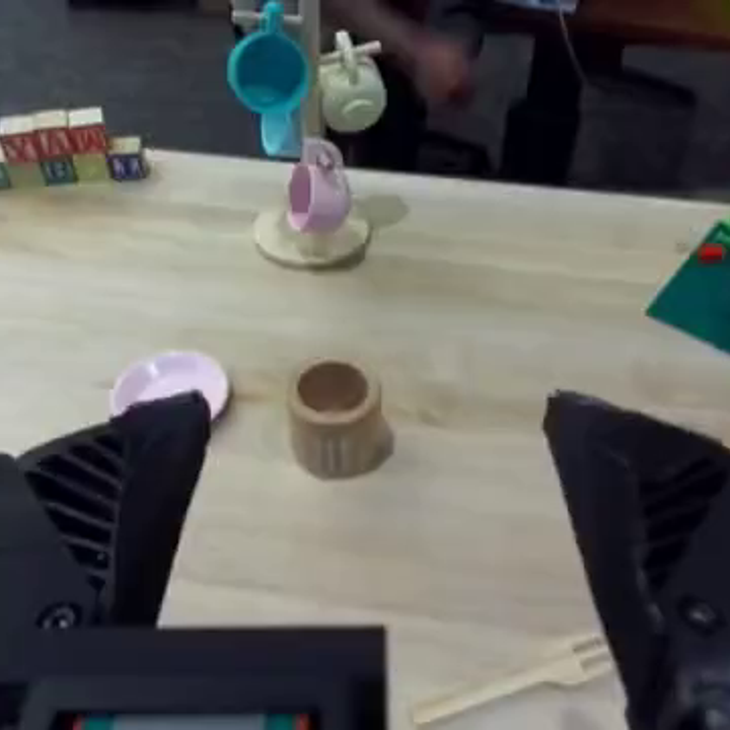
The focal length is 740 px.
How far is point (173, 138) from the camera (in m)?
2.43
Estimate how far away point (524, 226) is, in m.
0.67
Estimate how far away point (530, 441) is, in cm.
49.8
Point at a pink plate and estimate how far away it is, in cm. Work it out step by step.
Pixel: (173, 374)
Endpoints: (117, 382), (228, 386)
Size in the image = √((228 - 117)² + (386 - 382)²) = 111 px
Real size ≈ 7.8 cm
Distance = focal length × real size / size in the image = 740 × 7.8 / 111 = 52.0 cm
